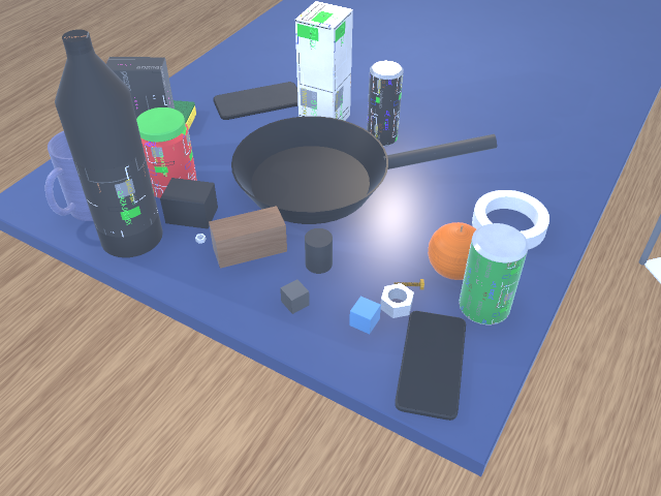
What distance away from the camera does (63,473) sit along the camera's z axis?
1.68m

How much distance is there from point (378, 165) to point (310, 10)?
266 mm

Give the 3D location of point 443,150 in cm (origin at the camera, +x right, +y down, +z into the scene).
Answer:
(17.3, -14.9, 103.4)

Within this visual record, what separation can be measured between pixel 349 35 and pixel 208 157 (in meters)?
0.30

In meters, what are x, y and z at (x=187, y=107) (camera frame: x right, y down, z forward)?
(-0.248, -0.243, 1.173)

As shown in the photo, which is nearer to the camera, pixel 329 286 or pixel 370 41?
pixel 329 286

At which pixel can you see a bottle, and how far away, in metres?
[106,150], 0.822 metres

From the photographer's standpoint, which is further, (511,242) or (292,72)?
(292,72)

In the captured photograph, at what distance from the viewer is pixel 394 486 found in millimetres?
1657

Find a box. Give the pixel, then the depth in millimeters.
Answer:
(189, 203), 960 millimeters

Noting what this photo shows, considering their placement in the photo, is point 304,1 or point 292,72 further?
point 304,1

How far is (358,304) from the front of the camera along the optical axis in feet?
2.79

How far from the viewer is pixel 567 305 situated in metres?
2.07

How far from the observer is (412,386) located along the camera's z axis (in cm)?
78.8

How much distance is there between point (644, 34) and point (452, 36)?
0.41 m

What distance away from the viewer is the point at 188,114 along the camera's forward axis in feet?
3.81

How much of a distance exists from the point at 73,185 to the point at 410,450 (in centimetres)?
113.1

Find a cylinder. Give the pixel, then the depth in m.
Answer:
[318,250], 0.896 m

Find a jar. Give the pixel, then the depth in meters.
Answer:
(166, 147), 0.965 meters

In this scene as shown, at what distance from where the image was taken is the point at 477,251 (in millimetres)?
792

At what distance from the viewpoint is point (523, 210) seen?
3.326 ft
